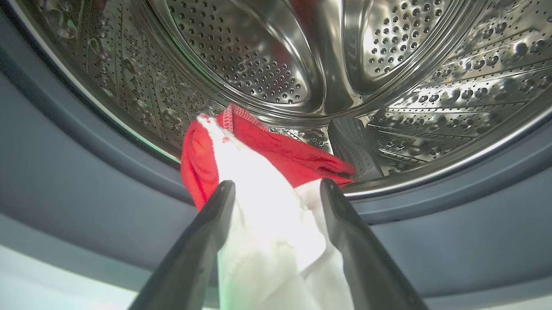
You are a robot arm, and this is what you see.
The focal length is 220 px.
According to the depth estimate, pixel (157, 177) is 145 millimeters from the camera.
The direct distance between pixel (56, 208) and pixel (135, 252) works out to 44 millimeters.
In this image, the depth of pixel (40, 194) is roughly 96 millimeters.
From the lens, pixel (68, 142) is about 119 millimeters away.
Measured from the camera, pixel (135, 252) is 117 millimeters away.
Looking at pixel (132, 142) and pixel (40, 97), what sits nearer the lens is pixel (40, 97).
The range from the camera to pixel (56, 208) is 100 millimeters.
